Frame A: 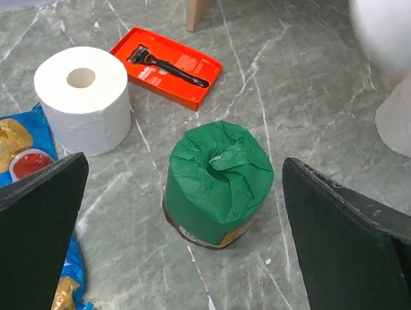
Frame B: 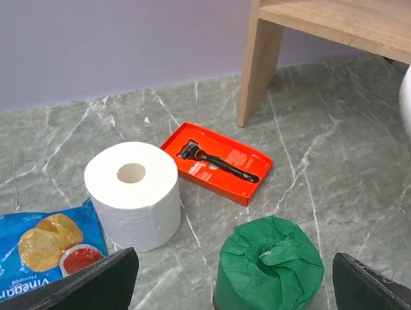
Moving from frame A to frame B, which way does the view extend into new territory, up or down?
Up
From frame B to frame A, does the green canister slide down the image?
No
